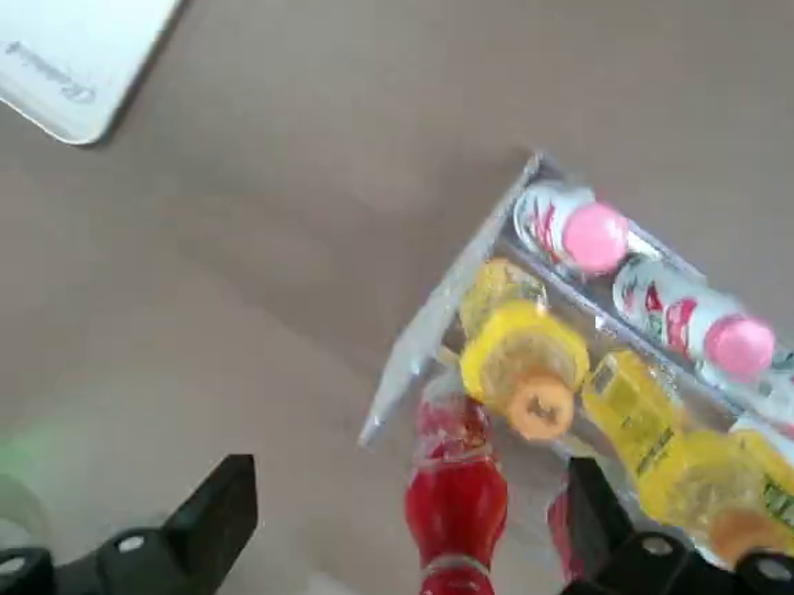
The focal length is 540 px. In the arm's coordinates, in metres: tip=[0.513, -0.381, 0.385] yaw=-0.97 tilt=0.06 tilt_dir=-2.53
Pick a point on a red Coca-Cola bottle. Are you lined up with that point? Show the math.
Red Coca-Cola bottle: pixel (458, 491)
Going straight down, the gripper lands at: (441, 272)
Offset right in the picture ≈ 0.014 m
Offset up in the picture ≈ -0.057 m
Picture right, in the arm's axes = (cos(yaw), sin(yaw)) = (cos(-0.97), sin(-0.97)) = (0.565, -0.825)
Picture up, in the arm's axes = (-sin(yaw), cos(yaw)) = (0.825, 0.565)
Move = offset right × picture right + offset up × picture up = 0.014 × (0.565, -0.825) + (-0.057) × (0.825, 0.565) = (-0.039, -0.044) m
Goal = tip + move = (0.513, -0.381) + (-0.039, -0.044) = (0.474, -0.425) m
Distance to move = √((-0.039)² + (-0.044)²) = 0.059 m
Lined up (within 0.02 m)? 0.059 ≥ 0.02, so no
